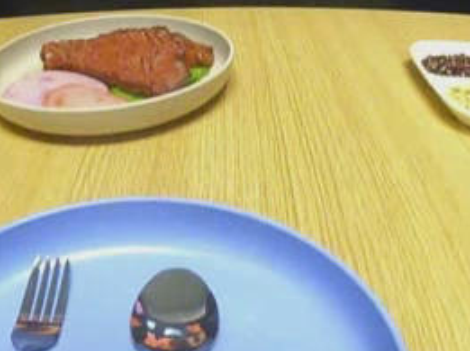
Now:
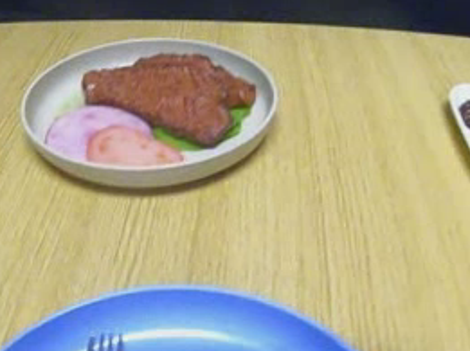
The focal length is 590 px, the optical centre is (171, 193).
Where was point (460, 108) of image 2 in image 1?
[422, 62]
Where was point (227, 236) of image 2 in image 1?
[186, 174]
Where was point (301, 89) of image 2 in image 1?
[260, 55]
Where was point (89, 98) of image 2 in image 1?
[47, 64]
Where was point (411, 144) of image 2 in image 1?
[374, 93]
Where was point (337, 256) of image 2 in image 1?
[303, 186]
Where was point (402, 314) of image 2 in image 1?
[377, 233]
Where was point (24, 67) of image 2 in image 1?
out of view
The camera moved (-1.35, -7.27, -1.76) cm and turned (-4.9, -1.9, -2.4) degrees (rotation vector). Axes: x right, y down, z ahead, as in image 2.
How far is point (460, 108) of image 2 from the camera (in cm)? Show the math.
In image 1: (422, 62)
Lens distortion: too large to triangulate
Depth by eye ≈ 45.1 cm
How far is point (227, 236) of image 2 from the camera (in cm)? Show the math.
In image 1: (186, 174)
Lens distortion: too large to triangulate
Depth by eye ≈ 36.2 cm
